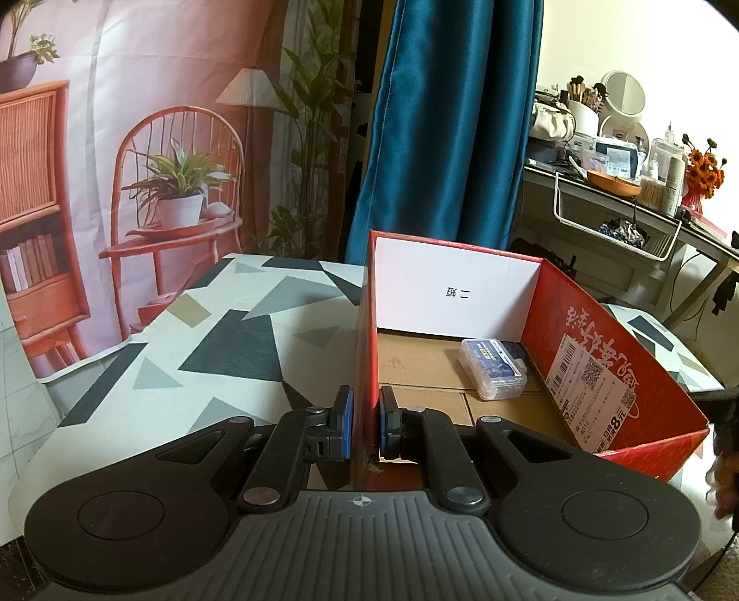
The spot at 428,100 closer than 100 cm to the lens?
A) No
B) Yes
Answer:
B)
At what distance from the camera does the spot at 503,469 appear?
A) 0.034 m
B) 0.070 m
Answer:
B)
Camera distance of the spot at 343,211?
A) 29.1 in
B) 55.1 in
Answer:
B)
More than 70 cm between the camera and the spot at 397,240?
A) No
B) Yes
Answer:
A)
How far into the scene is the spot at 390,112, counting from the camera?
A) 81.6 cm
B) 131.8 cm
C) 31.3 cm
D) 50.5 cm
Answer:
D)
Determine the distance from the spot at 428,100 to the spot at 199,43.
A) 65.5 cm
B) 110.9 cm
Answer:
A)
